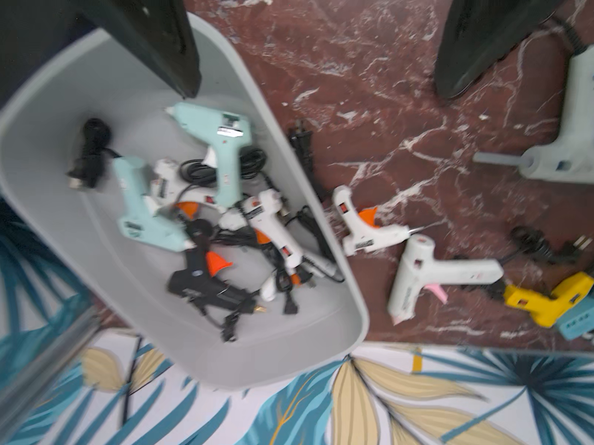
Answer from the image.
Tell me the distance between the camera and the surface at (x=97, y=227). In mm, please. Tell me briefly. The camera is 402 mm from the surface at (x=97, y=227).
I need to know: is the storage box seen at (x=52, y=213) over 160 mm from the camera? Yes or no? yes
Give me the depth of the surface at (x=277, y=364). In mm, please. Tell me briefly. 445 mm or so.
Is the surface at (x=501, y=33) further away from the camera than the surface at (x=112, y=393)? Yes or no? no
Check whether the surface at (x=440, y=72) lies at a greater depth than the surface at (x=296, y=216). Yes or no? no
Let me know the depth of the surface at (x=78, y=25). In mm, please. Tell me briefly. About 275 mm.
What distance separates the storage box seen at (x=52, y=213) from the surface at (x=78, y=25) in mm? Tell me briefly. About 217 mm.
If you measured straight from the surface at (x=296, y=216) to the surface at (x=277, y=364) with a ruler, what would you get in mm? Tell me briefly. Approximately 253 mm.
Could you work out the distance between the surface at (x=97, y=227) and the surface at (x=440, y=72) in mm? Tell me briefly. I'd say 470 mm.
